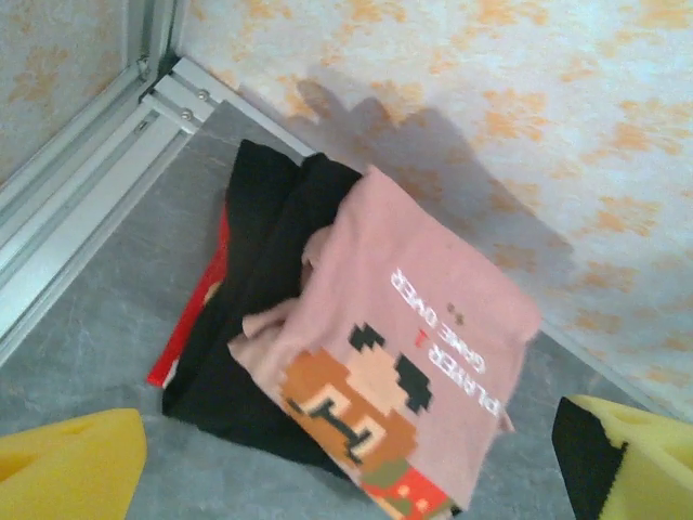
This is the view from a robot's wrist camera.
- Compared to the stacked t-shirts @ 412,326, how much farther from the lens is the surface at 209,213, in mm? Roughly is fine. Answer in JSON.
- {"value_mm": 66}
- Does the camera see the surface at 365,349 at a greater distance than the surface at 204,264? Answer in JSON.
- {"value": false}
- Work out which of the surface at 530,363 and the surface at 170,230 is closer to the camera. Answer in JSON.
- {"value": "surface at 170,230"}
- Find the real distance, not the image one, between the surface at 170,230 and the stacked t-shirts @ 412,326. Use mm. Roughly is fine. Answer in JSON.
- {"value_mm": 209}
